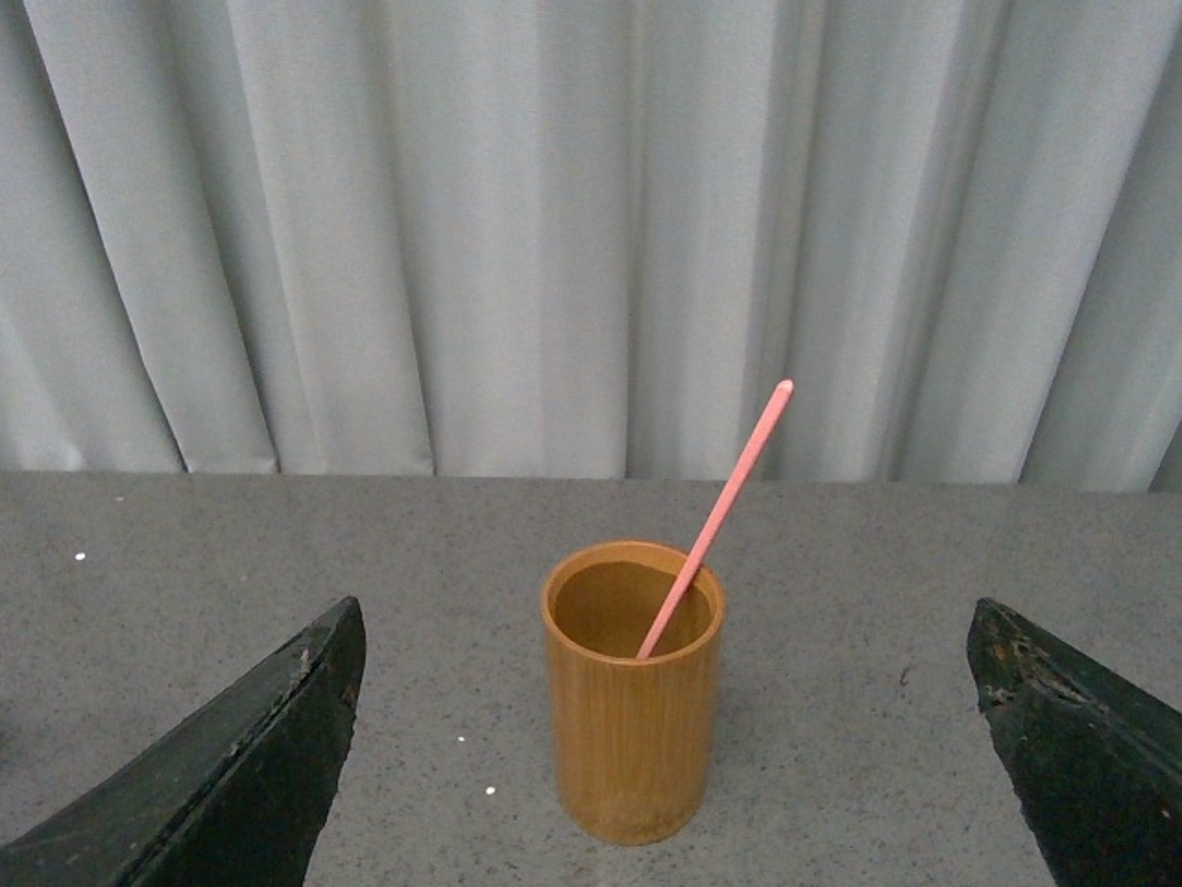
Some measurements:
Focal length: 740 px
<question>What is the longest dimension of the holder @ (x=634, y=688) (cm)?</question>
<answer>Around 14.9 centimeters, longest side.</answer>
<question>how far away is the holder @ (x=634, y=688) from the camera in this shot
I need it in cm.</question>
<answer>It's roughly 30.6 centimeters from the lens.</answer>
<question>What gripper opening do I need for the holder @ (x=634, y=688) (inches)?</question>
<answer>Looks like 2.9 inches.</answer>
